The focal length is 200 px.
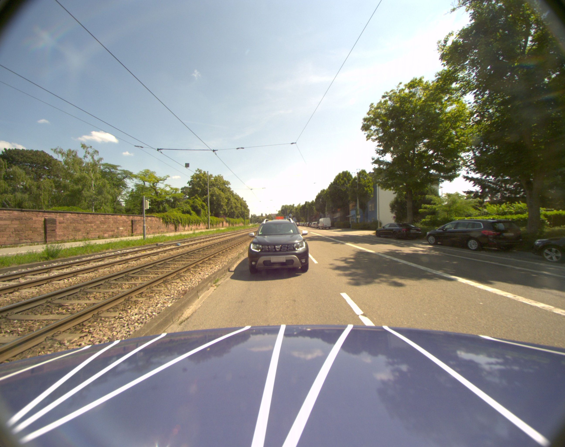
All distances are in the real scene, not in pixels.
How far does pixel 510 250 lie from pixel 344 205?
1435 inches

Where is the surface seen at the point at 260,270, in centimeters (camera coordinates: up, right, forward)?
(-119, -61, 533)

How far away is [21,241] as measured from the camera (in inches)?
433

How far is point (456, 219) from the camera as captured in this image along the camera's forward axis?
1877 centimetres

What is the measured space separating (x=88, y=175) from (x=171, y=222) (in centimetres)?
1716

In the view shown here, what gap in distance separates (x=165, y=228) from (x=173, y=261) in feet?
61.8

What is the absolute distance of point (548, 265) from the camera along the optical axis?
7392 mm

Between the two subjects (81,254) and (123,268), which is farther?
(81,254)

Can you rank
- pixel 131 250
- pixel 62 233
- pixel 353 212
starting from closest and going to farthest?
pixel 131 250
pixel 62 233
pixel 353 212

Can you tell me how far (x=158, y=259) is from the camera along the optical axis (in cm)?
918

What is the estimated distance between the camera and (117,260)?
9.10 m

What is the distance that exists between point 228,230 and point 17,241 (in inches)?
864

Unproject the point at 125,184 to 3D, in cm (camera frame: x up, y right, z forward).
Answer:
(1335, -5066, 6364)

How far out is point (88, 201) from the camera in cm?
3527

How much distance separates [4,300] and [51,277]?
2392 mm

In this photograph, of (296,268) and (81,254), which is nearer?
(296,268)

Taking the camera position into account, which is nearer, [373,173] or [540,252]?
[540,252]

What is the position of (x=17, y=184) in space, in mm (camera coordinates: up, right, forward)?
(6570, -42506, 31683)

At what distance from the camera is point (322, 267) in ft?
23.1

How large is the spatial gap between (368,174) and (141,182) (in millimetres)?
52186

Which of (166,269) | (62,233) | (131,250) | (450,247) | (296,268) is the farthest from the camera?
(62,233)

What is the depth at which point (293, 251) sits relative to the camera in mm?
5566

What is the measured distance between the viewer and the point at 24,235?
11.1 meters
